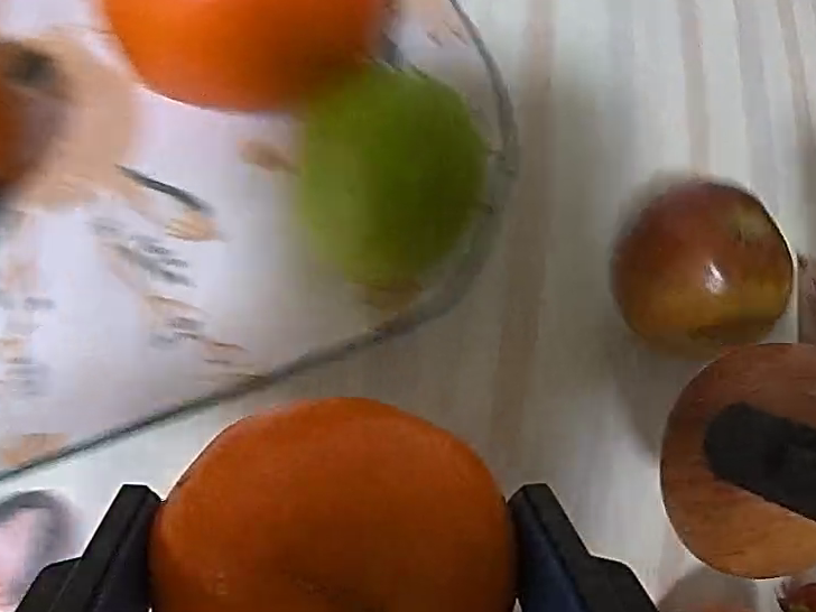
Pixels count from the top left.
Input: How much jaw opening does the small green fruit @ column 391, row 178 require?
Output: Approx. 2 inches.
Input: Between the small green fruit @ column 391, row 178 and the patterned plate @ column 142, row 279, which is nearer the lens?
Output: The small green fruit.
Input: Let me check the distance from the small orange @ column 335, row 547 to the small green fruit @ column 391, row 178.
Output: Approx. 4 inches.
Input: Where along the depth axis is the small orange @ column 335, row 547, counting from the camera?
Output: Approx. 4 inches.
